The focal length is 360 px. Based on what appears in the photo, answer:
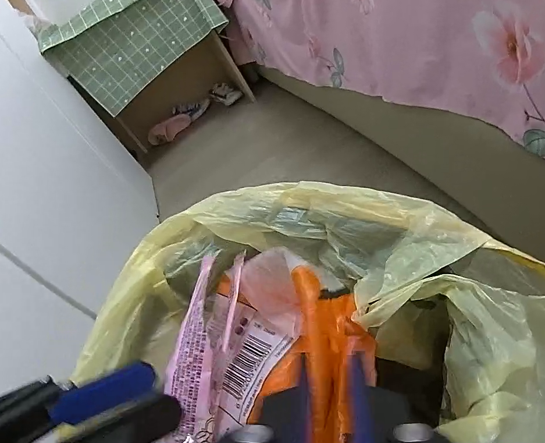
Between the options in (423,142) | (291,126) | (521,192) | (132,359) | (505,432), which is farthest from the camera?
(291,126)

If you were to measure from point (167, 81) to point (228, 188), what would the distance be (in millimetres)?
789

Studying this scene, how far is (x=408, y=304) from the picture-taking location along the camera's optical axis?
0.466 feet

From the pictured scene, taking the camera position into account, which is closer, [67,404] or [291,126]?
[67,404]

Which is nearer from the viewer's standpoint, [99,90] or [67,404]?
[67,404]

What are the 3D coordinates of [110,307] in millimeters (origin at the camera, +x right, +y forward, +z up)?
(-106, 210, -51)

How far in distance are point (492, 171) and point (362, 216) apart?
1.442 feet

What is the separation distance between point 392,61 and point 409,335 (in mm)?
557

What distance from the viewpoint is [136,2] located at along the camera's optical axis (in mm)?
1102

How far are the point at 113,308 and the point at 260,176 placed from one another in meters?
0.953

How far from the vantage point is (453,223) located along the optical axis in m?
0.141

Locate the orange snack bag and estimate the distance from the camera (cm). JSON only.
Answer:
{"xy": [323, 338], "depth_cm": 12.8}

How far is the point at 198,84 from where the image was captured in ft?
5.459

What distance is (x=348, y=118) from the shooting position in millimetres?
945

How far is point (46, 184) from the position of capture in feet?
2.182

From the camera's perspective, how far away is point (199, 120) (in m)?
1.703

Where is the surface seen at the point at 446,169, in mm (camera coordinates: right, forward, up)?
(322, 617, 106)

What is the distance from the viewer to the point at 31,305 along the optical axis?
0.428 metres

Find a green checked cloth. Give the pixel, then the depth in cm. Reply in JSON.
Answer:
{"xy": [142, 29], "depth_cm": 118.3}
